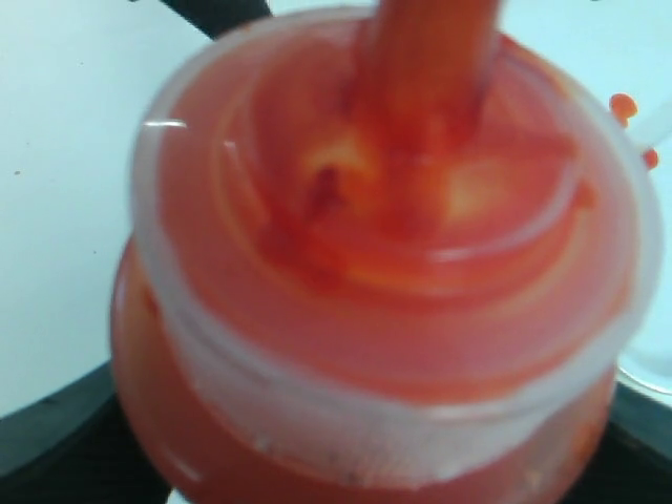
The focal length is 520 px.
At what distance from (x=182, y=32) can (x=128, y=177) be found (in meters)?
0.10

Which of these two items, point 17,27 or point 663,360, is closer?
point 663,360

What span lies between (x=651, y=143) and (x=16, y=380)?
1.033 feet

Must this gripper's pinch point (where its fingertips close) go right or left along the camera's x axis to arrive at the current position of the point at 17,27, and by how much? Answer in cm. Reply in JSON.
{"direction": "left", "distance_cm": 18.5}

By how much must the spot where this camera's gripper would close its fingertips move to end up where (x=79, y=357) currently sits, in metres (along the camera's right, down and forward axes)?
(-0.109, 0.020, 0.099)

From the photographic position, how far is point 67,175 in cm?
25.8

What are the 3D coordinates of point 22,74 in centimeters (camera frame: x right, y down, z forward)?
(-17.2, -8.6, 28.7)

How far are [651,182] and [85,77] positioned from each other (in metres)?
0.30

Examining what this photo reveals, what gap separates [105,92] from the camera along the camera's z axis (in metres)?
0.28

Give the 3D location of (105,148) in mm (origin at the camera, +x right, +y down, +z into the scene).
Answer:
(-117, -42, 265)

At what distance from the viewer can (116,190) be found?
10.03 inches

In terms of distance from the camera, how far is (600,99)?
0.28m

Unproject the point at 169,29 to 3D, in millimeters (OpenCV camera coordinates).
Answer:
(-95, -115, 300)

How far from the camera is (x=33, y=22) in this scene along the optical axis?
30.3 cm

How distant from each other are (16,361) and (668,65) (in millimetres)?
356

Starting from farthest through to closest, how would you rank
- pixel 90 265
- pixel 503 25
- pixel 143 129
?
pixel 503 25 > pixel 143 129 > pixel 90 265

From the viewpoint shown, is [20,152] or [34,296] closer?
[34,296]

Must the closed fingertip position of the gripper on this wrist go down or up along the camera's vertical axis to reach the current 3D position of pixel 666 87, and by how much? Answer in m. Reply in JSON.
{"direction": "up", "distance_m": 0.111}

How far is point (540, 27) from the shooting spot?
30.1 centimetres

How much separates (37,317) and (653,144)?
30.5cm

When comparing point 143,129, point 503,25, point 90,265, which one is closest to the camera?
point 90,265

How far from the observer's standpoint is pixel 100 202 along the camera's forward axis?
0.25 metres

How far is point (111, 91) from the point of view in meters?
0.28

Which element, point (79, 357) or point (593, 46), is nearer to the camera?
point (79, 357)

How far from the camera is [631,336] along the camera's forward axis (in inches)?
8.63

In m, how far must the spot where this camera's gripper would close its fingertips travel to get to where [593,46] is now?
0.27

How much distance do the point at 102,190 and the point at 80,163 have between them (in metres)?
0.02
